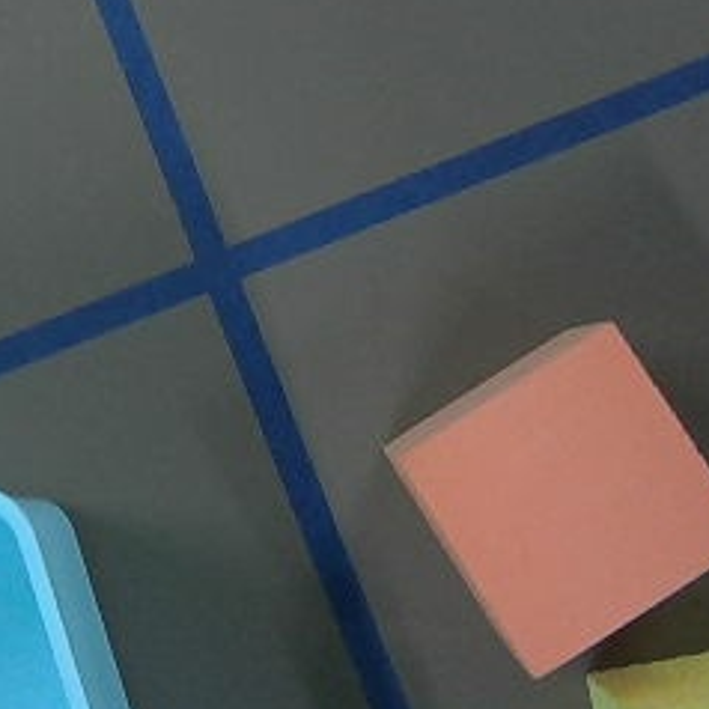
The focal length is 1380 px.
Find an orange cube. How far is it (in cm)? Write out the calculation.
Pixel: (576, 507)
Opposite edges: (459, 565), (676, 424)
Span in the image = sqrt((676 - 459)^2 + (565 - 424)^2) = 259 px
Real span ≈ 6.3 cm
Distance from the camera = focal length * real span / span in the image = 1380 * 6.3 / 259 = 33.6 cm
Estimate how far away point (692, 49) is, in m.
0.405
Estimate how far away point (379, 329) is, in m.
0.402
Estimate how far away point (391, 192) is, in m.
0.406
